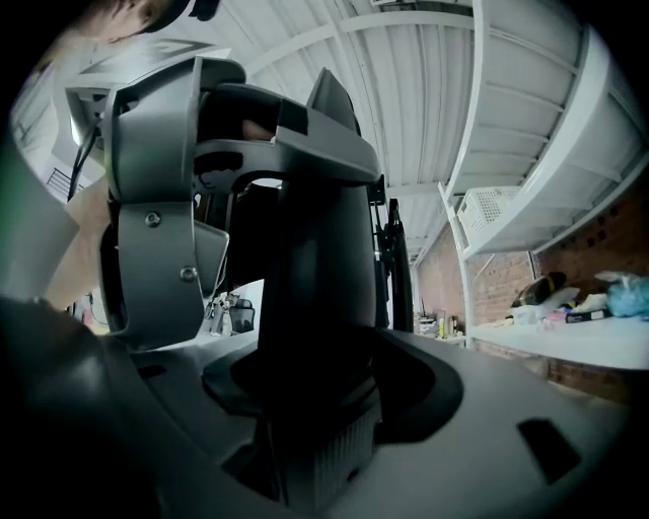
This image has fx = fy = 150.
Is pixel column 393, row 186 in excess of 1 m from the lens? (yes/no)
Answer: Yes.
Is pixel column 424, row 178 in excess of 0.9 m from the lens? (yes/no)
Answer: Yes.
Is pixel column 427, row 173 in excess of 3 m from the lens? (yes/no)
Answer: No.
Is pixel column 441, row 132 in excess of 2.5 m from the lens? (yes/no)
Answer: No.
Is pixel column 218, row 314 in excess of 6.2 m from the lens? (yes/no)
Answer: No.
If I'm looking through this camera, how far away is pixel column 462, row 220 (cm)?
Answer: About 67.4 cm.
